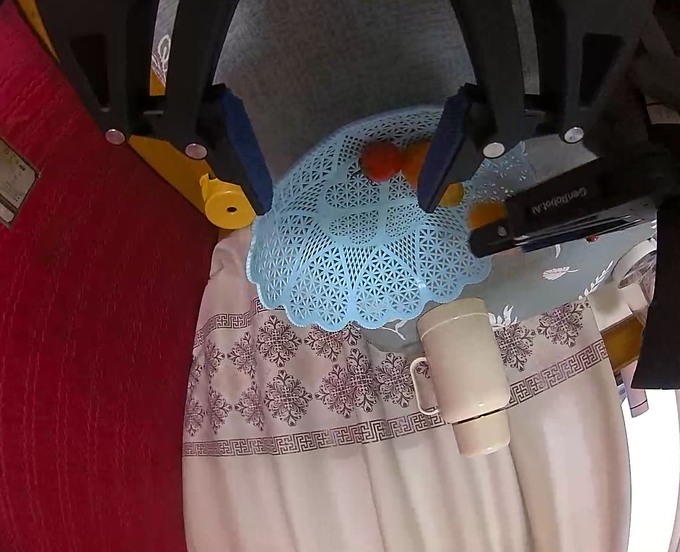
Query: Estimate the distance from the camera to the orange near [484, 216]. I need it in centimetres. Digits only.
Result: 16.5
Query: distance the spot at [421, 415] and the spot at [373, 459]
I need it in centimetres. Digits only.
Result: 16.0
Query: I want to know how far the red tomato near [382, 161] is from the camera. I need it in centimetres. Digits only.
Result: 17.0
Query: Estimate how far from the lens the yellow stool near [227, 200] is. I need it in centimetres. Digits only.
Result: 92.0
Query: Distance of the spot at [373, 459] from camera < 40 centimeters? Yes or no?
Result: No.
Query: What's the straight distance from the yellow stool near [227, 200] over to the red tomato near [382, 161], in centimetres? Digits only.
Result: 87.3
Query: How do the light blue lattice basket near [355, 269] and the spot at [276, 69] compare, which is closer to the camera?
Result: spot at [276, 69]
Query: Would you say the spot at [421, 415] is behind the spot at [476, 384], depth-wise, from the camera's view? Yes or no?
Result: Yes.
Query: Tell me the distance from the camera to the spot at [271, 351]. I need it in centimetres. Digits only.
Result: 76.5
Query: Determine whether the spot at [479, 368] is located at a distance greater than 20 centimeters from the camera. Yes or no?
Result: Yes.
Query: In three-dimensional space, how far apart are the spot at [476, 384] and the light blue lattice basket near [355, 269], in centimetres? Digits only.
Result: 26.3
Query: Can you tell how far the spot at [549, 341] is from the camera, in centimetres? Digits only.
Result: 57.6
